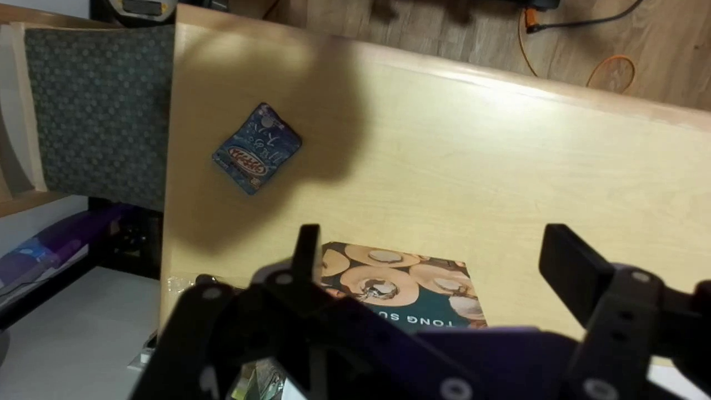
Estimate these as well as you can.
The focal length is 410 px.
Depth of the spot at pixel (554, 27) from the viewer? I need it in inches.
47 inches

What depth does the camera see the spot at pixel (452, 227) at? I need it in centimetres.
60 centimetres

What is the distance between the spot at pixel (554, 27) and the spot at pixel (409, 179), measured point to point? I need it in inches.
37 inches

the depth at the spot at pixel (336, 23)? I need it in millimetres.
1270 millimetres

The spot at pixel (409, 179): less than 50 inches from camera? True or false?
true

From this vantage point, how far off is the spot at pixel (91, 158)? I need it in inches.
40 inches

